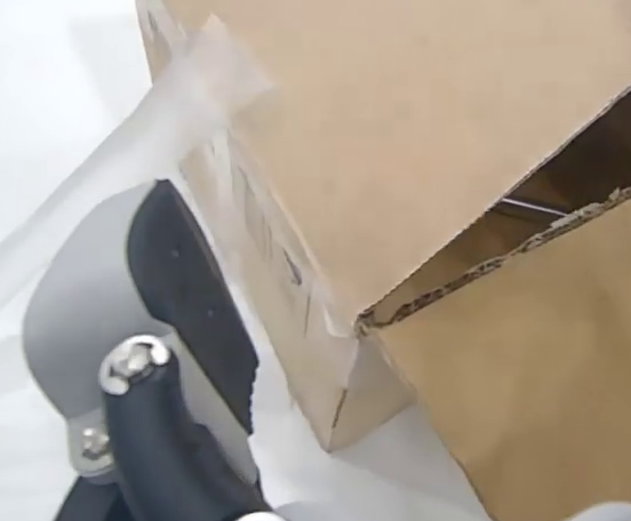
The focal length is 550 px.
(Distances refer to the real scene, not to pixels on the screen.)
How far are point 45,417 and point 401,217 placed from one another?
0.23m

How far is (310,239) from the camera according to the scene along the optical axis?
18.7 cm

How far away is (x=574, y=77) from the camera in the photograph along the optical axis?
0.14 m

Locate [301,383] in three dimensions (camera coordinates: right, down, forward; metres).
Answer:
(-0.006, 0.061, 0.292)

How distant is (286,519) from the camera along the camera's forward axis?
0.221ft

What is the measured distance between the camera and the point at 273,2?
0.21m

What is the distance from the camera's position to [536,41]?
0.15 meters

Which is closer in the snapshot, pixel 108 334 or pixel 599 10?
pixel 108 334

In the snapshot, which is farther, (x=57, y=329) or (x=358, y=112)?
(x=358, y=112)

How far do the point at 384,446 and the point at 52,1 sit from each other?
42.7 cm

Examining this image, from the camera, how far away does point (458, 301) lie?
0.566 feet

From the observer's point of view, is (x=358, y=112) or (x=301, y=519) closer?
(x=301, y=519)

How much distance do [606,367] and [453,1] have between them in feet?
0.42

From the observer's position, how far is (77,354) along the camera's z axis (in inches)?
3.67

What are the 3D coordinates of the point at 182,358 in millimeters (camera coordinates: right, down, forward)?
(-19, 14, 88)

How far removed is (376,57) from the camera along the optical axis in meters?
0.18

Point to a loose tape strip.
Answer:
[58, 229]

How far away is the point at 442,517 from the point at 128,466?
0.858ft
